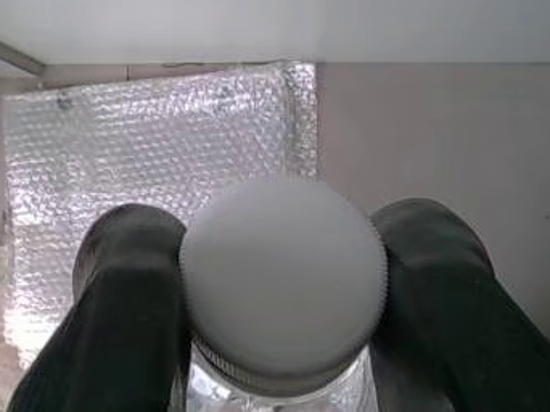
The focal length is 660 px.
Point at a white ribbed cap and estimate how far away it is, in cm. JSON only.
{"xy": [282, 259], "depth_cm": 8.2}
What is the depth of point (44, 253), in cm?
68.4
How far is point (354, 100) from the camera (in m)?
0.62
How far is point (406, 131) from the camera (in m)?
0.61
